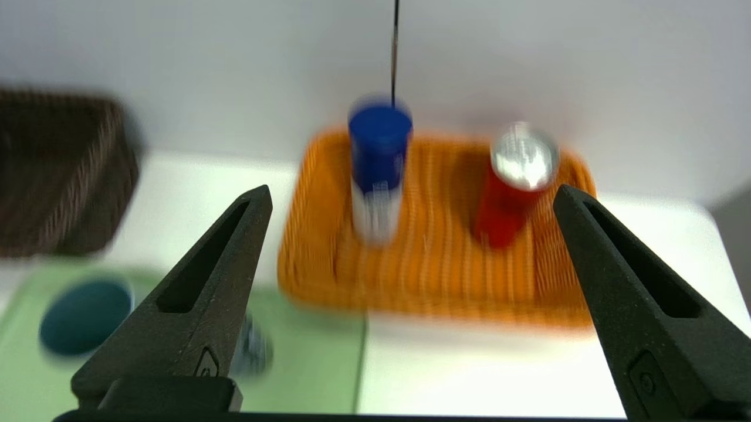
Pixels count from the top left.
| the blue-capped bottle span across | 4.5 centimeters |
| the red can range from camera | 31.0 centimeters |
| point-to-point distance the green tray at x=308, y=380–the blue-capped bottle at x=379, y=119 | 25.9 centimeters |
